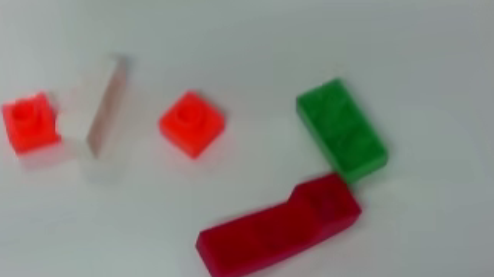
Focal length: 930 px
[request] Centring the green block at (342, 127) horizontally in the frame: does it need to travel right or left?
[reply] Left.
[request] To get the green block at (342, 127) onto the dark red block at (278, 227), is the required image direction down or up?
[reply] Down.
